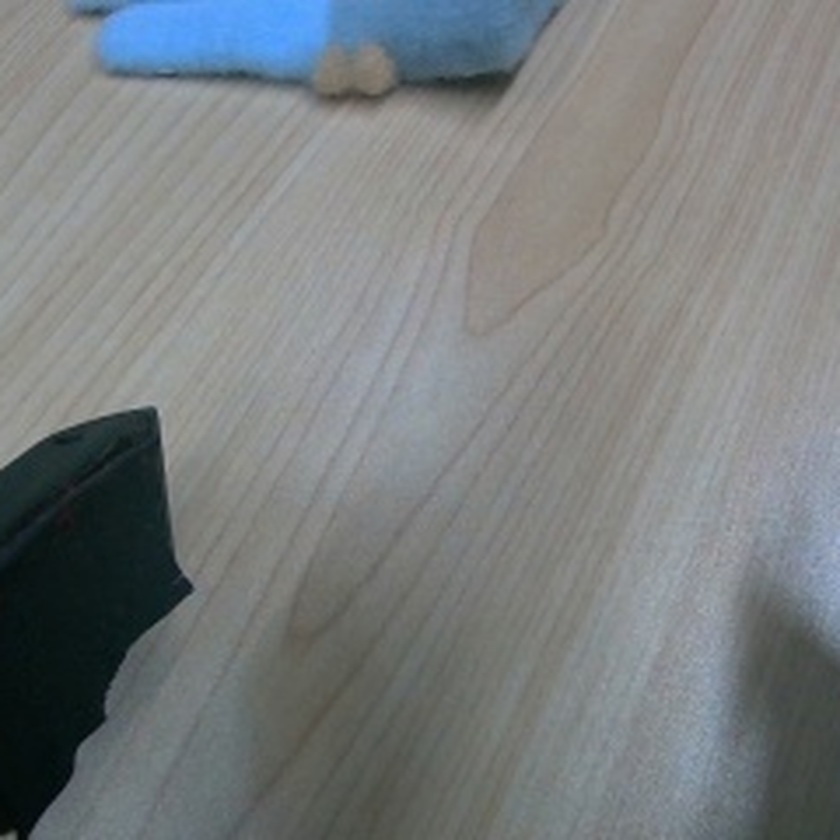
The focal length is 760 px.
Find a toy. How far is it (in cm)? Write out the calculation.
Location: (344, 43)
Opposite edges: (99, 47), (530, 47)
Size in the image = 530 - 99 = 431 px
Actual size: about 10.1 cm
Depth = focal length * actual size / size in the image = 760 * 10.1 / 431 = 17.8 cm
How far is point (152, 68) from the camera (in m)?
0.18
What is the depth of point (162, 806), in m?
0.10
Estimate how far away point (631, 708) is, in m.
0.10
